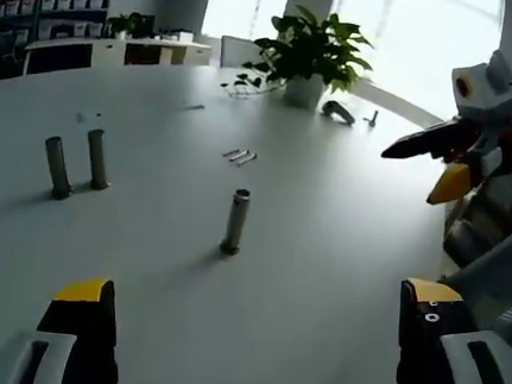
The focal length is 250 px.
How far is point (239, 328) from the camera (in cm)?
16.1
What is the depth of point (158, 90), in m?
0.634
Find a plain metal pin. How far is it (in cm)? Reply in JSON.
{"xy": [99, 181], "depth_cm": 24.3}
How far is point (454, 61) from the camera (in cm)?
151.3
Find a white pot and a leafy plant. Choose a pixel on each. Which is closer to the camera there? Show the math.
White pot: pixel (302, 92), depth ≈ 83.2 cm
Leafy plant: pixel (310, 46), depth ≈ 74.7 cm
Compare the depths: 74.7 < 83.2
Answer: leafy plant
